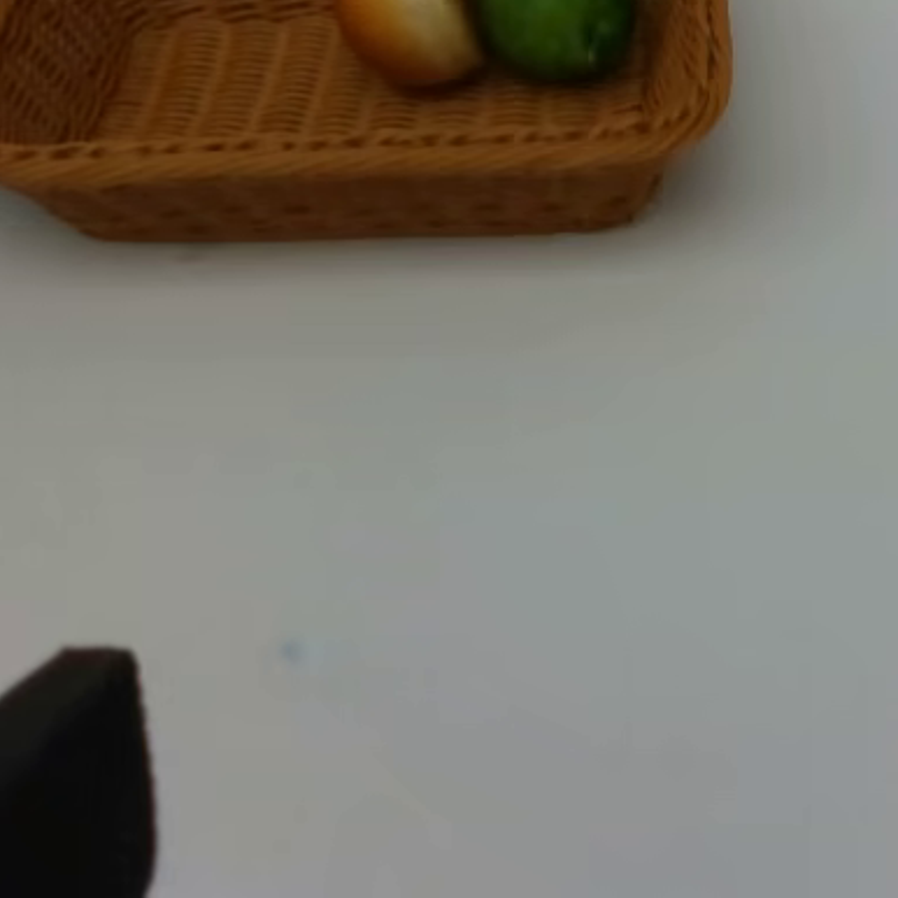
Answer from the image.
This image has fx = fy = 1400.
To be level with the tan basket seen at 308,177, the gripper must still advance 0.351 m.
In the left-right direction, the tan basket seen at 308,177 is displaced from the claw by 0.095 m to the left.
